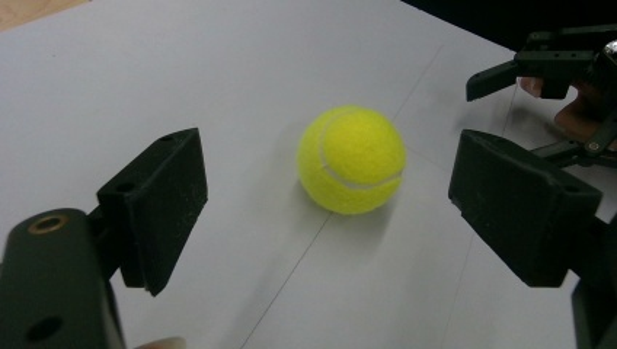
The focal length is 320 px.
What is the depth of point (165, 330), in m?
0.155
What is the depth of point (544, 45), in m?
0.259
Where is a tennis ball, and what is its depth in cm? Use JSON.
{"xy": [349, 159], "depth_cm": 16.8}
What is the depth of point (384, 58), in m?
0.335
